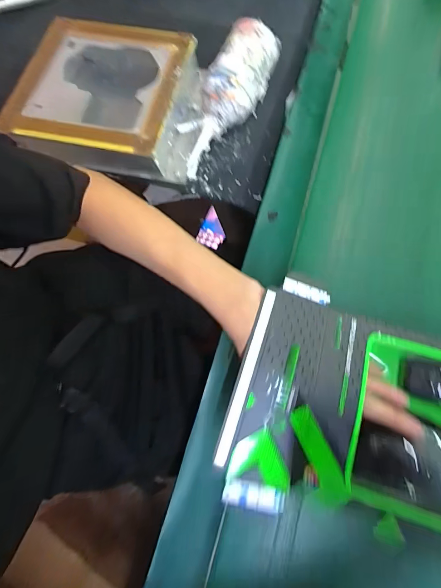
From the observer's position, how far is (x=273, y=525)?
0.35m

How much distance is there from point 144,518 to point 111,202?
0.85 meters

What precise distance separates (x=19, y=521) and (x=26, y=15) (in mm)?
697

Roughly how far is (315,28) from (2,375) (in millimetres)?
595

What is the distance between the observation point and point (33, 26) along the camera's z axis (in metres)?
0.51

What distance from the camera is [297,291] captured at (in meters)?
0.30

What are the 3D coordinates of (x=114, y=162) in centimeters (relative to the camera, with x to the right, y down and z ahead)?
(-13.8, -18.3, 42.4)

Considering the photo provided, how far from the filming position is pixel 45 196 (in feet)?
0.95

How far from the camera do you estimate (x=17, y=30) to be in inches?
20.11

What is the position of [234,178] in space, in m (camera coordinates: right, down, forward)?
(0.024, -0.165, 0.415)

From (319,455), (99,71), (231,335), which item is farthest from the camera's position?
(99,71)

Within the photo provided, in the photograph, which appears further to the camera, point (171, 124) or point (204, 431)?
point (171, 124)

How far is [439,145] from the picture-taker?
0.38 m

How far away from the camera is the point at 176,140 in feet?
1.41

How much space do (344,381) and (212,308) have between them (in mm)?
136

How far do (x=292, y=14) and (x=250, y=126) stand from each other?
23.4 cm

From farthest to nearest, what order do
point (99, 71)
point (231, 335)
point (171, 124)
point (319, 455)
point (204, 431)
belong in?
point (99, 71), point (171, 124), point (204, 431), point (231, 335), point (319, 455)

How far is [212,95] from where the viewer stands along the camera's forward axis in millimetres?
376

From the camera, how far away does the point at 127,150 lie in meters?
0.38

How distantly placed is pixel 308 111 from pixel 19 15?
1.683 ft

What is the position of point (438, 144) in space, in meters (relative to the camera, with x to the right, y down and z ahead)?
(0.319, -0.217, 0.380)

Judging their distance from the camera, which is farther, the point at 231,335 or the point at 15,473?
the point at 15,473

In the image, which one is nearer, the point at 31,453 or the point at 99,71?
the point at 31,453
